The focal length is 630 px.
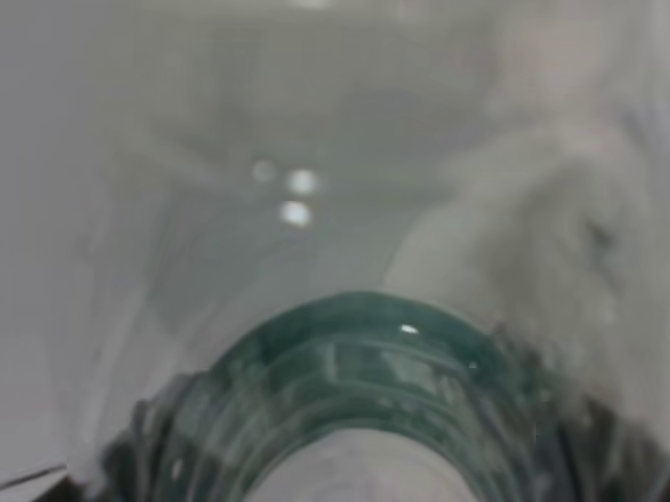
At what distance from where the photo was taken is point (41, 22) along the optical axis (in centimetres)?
26.5
